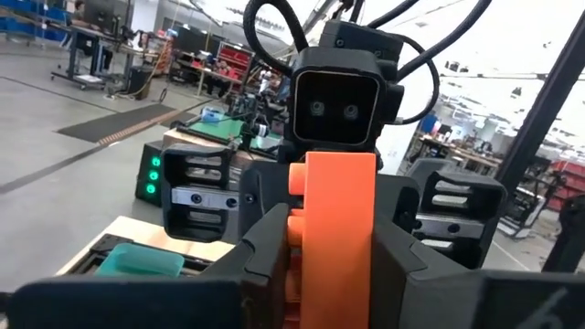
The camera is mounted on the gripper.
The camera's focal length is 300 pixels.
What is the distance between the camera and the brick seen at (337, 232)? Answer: Close to 0.08m.
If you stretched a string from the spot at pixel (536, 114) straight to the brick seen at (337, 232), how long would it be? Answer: Straight line: 0.62m.
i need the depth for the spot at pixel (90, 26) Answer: 5.11m.
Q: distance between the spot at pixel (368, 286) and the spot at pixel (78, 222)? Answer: That's roughly 2.46m.
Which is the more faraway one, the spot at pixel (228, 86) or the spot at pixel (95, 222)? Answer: The spot at pixel (228, 86), by depth.
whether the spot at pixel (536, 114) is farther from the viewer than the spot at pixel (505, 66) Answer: no
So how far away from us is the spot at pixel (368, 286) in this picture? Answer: Roughly 0.08m.
